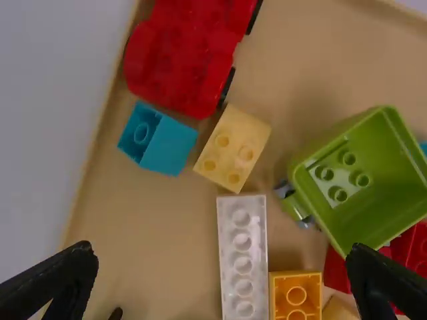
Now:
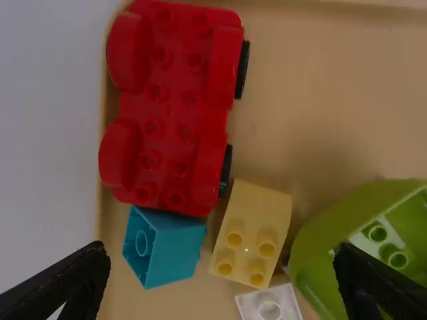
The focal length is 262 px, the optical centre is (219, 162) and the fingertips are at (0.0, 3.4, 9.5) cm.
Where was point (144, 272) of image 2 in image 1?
[141, 152]
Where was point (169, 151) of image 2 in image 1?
[185, 59]
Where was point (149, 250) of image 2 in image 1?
[151, 133]
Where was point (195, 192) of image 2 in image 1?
[200, 96]
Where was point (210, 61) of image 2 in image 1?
out of view
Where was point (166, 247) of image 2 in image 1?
[166, 134]
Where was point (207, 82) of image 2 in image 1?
[229, 9]
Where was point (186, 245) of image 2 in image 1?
[180, 142]
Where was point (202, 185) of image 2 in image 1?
[206, 92]
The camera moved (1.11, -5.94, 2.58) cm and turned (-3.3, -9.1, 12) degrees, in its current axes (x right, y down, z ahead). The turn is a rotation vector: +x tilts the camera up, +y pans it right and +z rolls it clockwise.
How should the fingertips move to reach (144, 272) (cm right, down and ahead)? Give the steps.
In image 1: (141, 152)
Lens distortion: small
Without the rotation = (141, 152) rotated by (3.3, 9.1, -12) degrees = (182, 149)
Shift in y = 149 - 272 = -123 px
Pixels from centre = 149 - 162 = -13 px
Depth = (focal length * move down - pixels from centre * move ahead) / shift = (262 * (-5.94) - (-13) * 2.58) / (-123) = (-1556.28 - (-33.54)) / (-123) = -1522.74 / (-123) = 12.4 cm
Right of the camera = (x - centre x) * depth / focal length = (144 - 219) * 12.4 / 262 = -3.5 cm
Down from the camera = (y - centre y) * depth / focal length = (272 - 162) * 12.4 / 262 = 5.2 cm
Offset = (right, down, depth) - fingertips = (-3.5, 5.2, 12.4) - (0.0, 3.4, 9.5) = (-3.5, 1.8, 2.9) cm
Between the fingers? no
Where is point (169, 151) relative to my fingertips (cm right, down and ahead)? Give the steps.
In image 1: (185, 59)
Lens distortion: small
Without the rotation = (185, 59) rotated by (3.3, 9.1, -12) degrees = (204, 48)
Shift in y = 48 - 151 = -103 px
Pixels from centre = 48 - 162 = -114 px
Depth = (focal length * move down - pixels from centre * move ahead) / shift = (262 * (-5.94) - (-114) * 2.58) / (-103) = (-1556.28 - (-294.12)) / (-103) = -1262.16 / (-103) = 12.3 cm
Right of the camera = (x - centre x) * depth / focal length = (169 - 219) * 12.3 / 262 = -2.3 cm
Down from the camera = (y - centre y) * depth / focal length = (151 - 162) * 12.3 / 262 = -0.5 cm
Offset = (right, down, depth) - fingertips = (-2.3, -0.5, 12.3) - (0.0, 3.4, 9.5) = (-2.3, -3.9, 2.8) cm
Between the fingers? no
